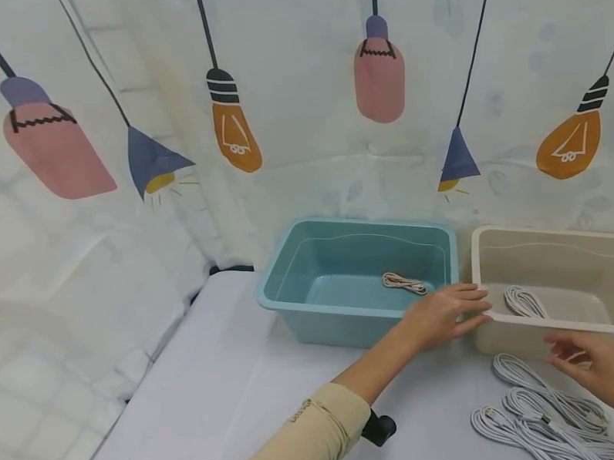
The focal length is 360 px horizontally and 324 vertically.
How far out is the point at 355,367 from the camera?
0.429 m

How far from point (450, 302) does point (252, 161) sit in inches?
15.45

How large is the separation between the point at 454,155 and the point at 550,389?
17.95 inches

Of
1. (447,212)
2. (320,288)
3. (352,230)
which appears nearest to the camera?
(447,212)

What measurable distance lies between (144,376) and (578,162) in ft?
2.749

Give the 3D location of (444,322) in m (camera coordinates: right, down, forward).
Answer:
(0.180, 0.137, 0.445)

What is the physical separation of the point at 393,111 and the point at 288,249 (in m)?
0.325

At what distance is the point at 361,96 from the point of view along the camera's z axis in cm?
54.4

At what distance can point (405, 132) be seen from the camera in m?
0.564

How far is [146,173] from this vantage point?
0.679 metres

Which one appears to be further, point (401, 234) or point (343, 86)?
point (401, 234)

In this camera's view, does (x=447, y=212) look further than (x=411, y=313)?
Yes

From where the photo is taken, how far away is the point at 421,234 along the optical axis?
25.85 inches

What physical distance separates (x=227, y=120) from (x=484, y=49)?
1.249 ft

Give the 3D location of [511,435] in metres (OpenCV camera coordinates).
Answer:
(0.306, 0.350, 0.482)

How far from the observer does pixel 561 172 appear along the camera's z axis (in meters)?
0.496

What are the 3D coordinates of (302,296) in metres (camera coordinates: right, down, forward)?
(-0.008, 0.156, 0.771)

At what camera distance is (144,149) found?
2.162 feet

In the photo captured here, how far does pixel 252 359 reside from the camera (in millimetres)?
703

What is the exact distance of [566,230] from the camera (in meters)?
0.597

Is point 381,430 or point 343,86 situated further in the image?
point 343,86

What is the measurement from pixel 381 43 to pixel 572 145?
0.324 meters

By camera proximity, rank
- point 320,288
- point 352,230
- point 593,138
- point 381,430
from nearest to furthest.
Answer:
point 381,430, point 593,138, point 352,230, point 320,288
